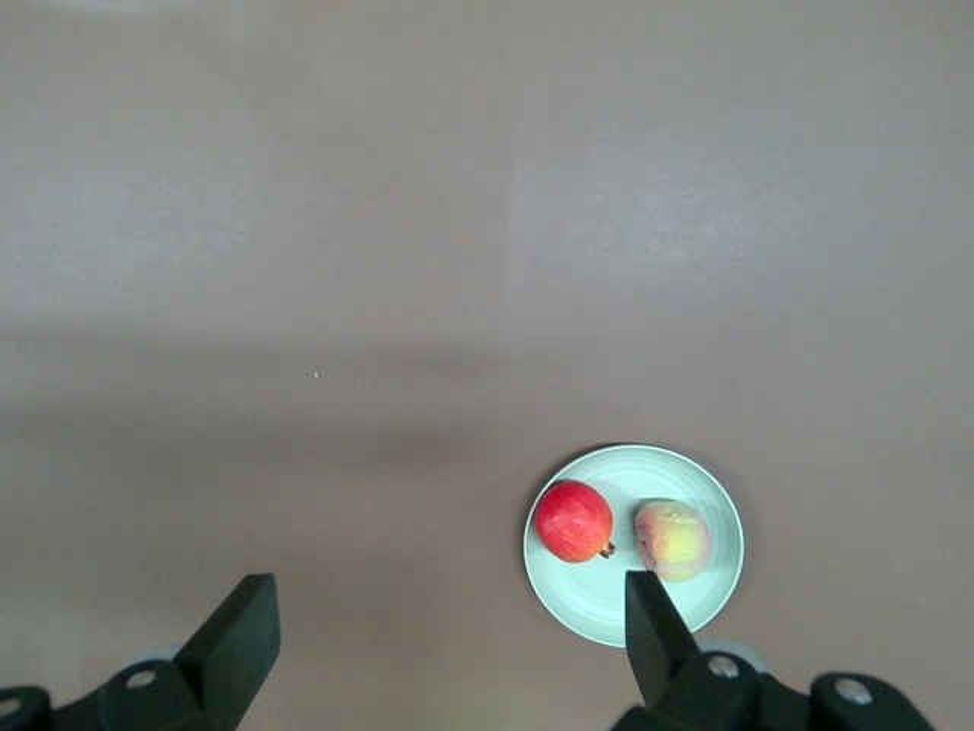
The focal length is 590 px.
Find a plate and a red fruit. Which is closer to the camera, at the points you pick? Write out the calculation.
Plate: pixel (583, 594), depth ≈ 63.6 cm
Red fruit: pixel (572, 517), depth ≈ 56.6 cm
Depths: 56.6 < 63.6
Answer: red fruit
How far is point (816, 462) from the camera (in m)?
0.599
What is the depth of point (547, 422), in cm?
62.2
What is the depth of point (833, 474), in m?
0.599
